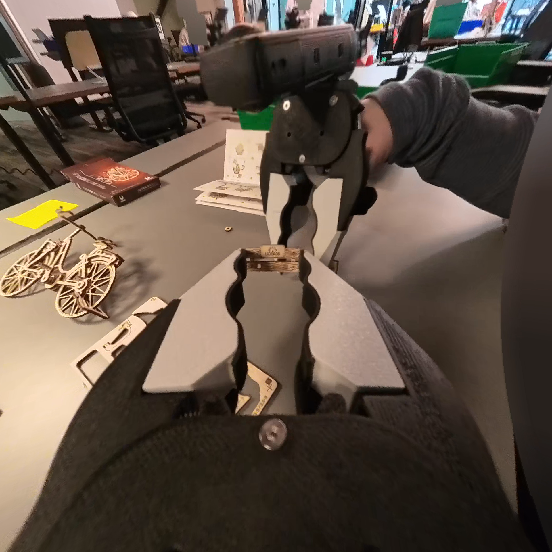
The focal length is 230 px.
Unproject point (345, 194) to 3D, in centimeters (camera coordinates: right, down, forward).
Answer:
(5.4, -6.4, 18.0)

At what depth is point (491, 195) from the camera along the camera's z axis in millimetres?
235

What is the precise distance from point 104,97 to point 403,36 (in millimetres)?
3786

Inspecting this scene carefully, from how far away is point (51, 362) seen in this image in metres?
0.212

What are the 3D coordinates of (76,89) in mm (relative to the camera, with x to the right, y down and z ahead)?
(-1481, -1389, 1722)

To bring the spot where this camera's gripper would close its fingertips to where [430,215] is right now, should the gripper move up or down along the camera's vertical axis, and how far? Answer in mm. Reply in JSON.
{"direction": "up", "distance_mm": 71}

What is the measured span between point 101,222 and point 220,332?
0.412 metres

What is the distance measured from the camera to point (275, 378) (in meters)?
0.189

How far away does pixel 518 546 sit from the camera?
0.040 m

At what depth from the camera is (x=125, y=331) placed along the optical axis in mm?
228

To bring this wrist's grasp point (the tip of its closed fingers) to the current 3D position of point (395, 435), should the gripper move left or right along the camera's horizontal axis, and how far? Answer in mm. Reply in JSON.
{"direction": "right", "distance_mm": 26}

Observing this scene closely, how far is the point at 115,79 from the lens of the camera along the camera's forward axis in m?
1.535

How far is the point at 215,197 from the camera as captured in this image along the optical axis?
1.289 feet

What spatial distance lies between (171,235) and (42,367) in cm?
20.1

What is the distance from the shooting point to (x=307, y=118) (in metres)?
0.177

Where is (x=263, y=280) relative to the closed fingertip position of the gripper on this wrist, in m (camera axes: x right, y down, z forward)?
(-0.014, 0.020, 0.112)

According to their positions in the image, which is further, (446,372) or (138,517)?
(446,372)

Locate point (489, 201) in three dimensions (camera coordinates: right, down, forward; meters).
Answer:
(0.222, -0.078, 0.241)

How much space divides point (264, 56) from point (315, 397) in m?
0.210

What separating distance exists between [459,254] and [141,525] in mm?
340

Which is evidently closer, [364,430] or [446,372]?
[364,430]

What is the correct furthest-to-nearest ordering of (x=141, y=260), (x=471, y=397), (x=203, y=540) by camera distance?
(x=141, y=260) → (x=471, y=397) → (x=203, y=540)

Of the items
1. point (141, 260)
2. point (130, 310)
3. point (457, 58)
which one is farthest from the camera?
point (457, 58)

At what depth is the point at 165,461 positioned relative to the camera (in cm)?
4.6

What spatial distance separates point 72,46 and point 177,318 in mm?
2813

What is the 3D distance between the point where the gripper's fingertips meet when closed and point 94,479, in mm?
125
